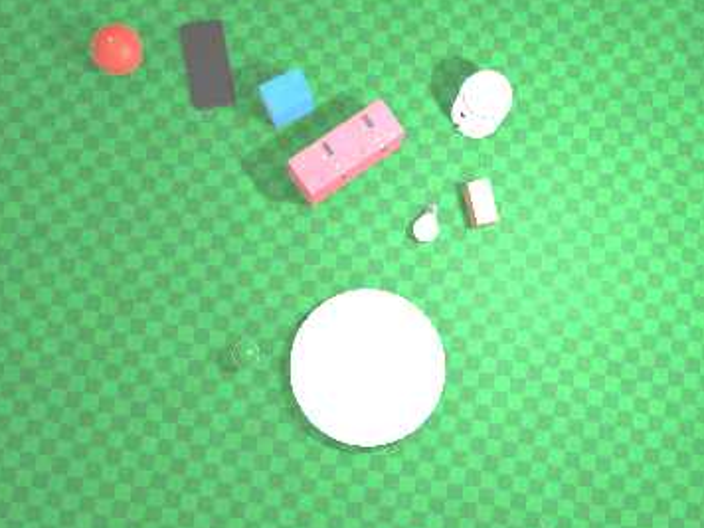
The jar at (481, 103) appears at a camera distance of 1.2 meters.
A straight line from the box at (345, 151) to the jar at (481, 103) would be 0.2 meters long.
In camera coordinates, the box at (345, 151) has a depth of 1.2 meters.
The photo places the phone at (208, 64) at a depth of 1.3 meters.
